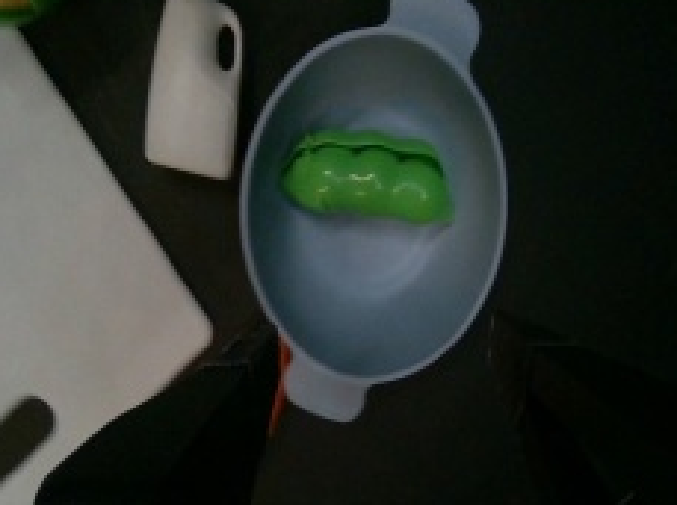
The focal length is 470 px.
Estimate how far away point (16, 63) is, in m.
0.23
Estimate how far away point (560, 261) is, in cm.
28.5
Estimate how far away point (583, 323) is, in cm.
29.5
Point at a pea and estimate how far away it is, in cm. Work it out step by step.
Position in the image: (368, 178)
Endpoints: (285, 165), (447, 184)
Apparent size = √((447 - 285)² + (184 - 165)²) = 163 px
True size ≈ 8.2 cm
Distance = focal length × true size / apparent size = 470 × 8.2 / 163 = 23.6 cm
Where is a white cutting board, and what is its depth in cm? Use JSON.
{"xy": [60, 249], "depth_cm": 25.1}
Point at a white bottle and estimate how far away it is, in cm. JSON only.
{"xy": [202, 72], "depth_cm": 21.7}
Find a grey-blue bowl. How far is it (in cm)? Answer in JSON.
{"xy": [456, 296], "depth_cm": 24.9}
